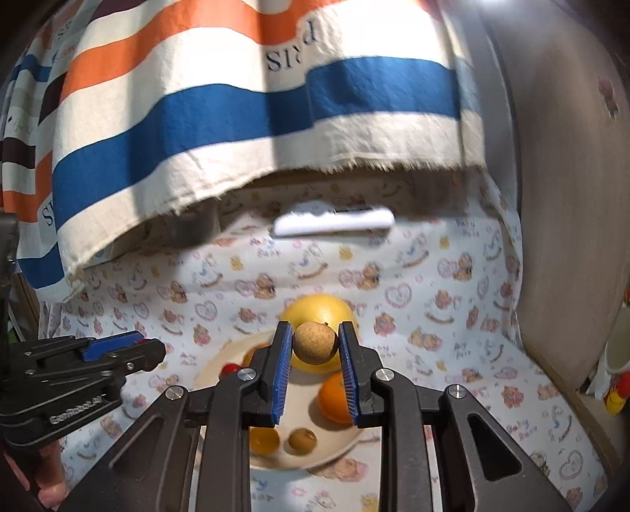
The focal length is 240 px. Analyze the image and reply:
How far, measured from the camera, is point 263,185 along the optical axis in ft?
1.278

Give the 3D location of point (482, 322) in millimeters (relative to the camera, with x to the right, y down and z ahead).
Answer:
(250, 85, 292)

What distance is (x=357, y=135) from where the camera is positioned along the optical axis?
19.2cm

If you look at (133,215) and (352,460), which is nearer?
(352,460)

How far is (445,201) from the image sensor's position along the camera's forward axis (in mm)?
280

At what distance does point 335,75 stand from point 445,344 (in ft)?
1.112

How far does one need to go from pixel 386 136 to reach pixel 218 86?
0.174 metres

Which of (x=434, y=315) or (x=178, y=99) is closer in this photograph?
(x=178, y=99)

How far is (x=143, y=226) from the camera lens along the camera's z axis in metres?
0.375

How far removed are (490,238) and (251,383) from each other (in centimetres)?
34.0

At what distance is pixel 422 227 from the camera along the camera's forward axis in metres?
0.275

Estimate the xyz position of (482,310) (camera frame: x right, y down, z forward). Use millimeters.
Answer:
(241, 65, 285)

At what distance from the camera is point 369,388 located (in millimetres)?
73

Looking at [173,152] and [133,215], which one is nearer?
[173,152]

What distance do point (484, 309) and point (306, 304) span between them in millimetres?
265

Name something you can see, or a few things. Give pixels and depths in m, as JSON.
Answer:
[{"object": "small round brown fruit", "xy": [315, 342], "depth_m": 0.111}]

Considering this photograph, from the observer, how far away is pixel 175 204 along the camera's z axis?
0.209m

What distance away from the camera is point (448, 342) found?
0.276 metres
